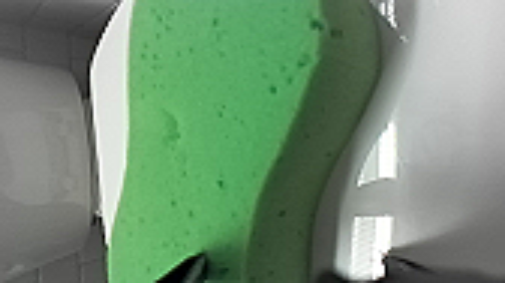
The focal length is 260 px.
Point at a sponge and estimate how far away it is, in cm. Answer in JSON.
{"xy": [220, 136], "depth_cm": 10.6}
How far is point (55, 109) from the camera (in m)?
0.397
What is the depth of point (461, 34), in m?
0.096
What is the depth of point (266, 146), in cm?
9.3
